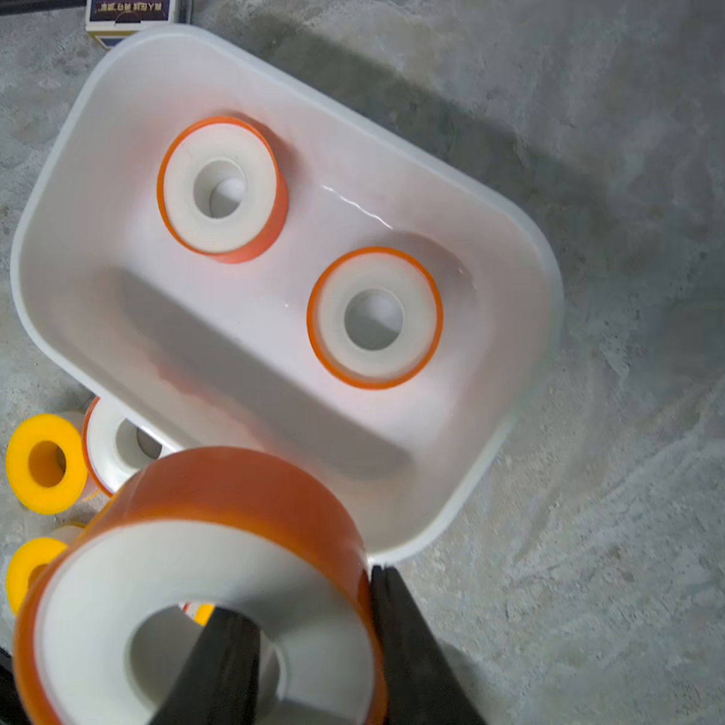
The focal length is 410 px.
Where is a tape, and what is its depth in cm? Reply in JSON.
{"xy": [248, 539], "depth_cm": 7.0}
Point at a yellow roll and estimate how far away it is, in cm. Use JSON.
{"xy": [46, 466], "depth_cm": 25.8}
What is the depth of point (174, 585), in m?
0.074
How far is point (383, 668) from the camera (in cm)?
7.0
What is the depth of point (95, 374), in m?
0.202
